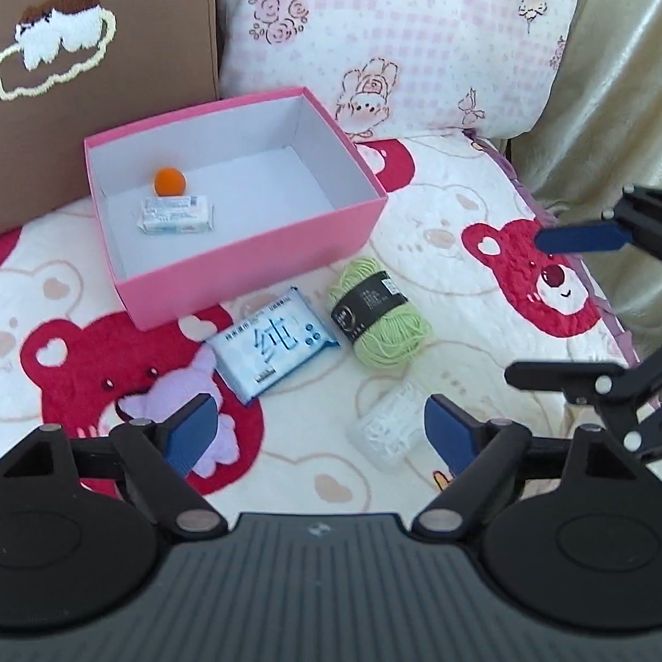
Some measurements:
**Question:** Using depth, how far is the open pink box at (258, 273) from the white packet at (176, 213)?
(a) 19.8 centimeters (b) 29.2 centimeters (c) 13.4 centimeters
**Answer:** (c)

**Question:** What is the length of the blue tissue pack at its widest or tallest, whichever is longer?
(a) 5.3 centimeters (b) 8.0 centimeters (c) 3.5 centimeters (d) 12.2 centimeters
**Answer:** (d)

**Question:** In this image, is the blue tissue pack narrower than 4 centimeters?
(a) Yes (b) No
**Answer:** (b)

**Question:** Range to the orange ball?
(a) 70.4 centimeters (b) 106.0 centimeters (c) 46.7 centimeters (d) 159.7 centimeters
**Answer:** (c)

